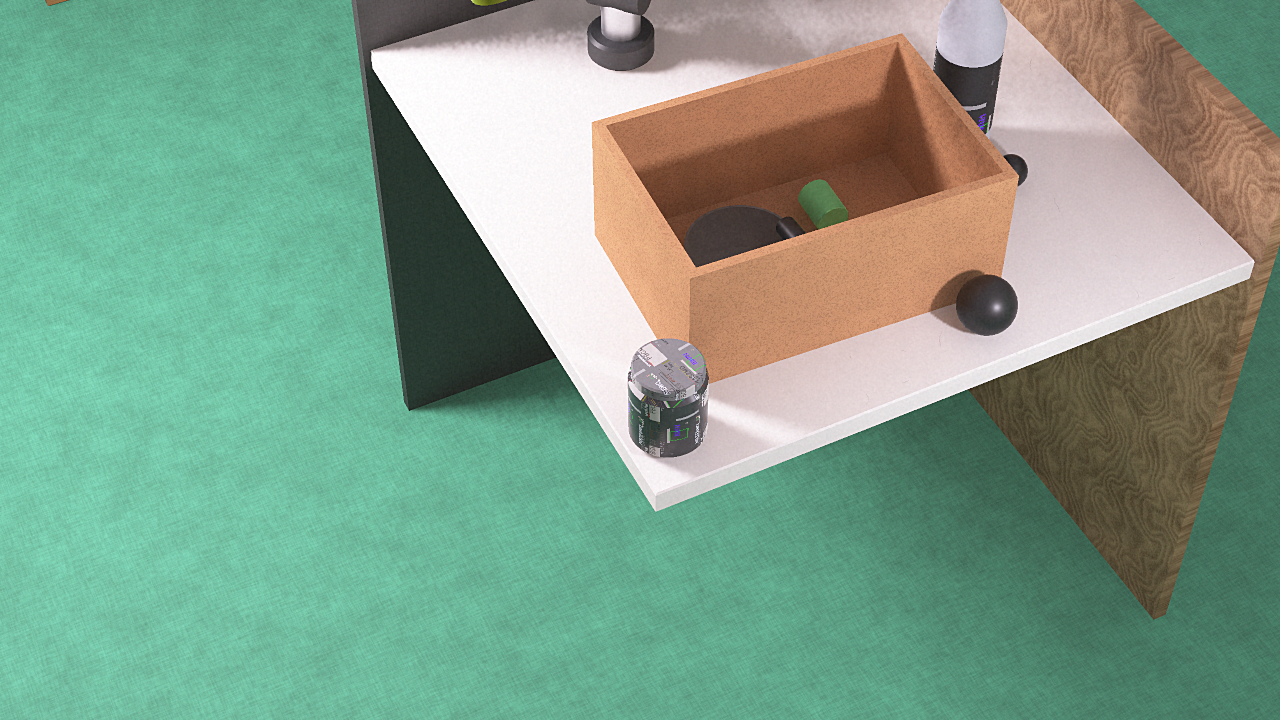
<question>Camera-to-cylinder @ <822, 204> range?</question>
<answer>About 2.37 m</answer>
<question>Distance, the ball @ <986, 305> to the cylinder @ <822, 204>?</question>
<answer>About 0.24 m</answer>
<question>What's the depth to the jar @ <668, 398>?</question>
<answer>About 2.10 m</answer>
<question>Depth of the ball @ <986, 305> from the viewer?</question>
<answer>About 2.24 m</answer>
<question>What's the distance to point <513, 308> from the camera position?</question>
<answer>About 3.07 m</answer>
